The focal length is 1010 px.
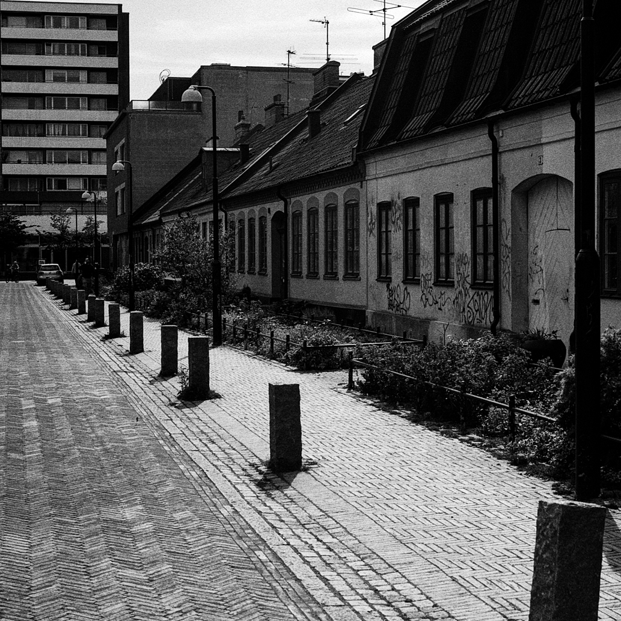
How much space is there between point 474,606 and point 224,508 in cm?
315

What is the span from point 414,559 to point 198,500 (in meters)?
2.58

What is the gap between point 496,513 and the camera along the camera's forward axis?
8.11 m

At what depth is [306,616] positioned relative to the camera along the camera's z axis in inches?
233

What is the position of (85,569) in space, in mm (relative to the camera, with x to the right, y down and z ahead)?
(-1494, 1716, 6817)

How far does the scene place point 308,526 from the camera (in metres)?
7.93

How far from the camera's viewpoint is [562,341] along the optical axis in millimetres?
15418

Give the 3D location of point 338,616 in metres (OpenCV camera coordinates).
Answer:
(0.16, 1.76, 5.89)

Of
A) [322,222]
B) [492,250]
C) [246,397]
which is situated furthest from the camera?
[322,222]

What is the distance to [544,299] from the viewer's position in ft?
53.6

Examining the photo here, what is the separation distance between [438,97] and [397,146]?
248 centimetres

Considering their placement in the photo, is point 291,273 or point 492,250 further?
point 291,273

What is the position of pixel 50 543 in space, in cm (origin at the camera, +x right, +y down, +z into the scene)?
(-190, 170, 750)

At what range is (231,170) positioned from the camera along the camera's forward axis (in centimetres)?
4739

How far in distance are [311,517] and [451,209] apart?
1227 cm

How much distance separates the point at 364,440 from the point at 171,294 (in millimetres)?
21922

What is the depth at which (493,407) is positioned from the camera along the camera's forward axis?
11.6m

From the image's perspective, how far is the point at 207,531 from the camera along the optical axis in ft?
25.6

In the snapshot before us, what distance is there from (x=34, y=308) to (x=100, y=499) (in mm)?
36461

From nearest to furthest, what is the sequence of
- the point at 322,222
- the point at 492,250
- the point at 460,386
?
the point at 460,386, the point at 492,250, the point at 322,222

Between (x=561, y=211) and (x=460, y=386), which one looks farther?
(x=561, y=211)

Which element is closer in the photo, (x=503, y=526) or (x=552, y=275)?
(x=503, y=526)

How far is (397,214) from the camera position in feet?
73.2
